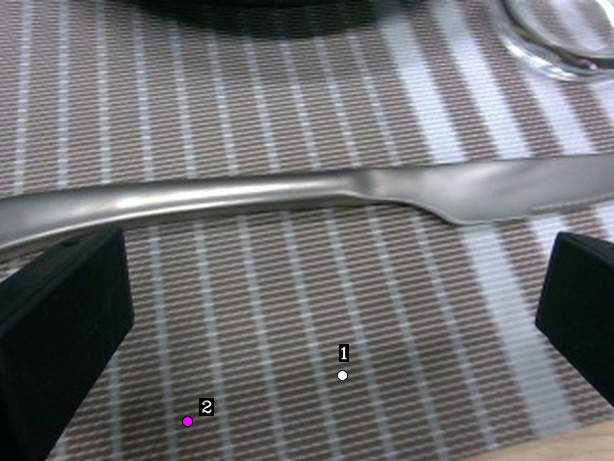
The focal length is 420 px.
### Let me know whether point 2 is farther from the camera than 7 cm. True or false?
True.

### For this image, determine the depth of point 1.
That's 10.8 cm.

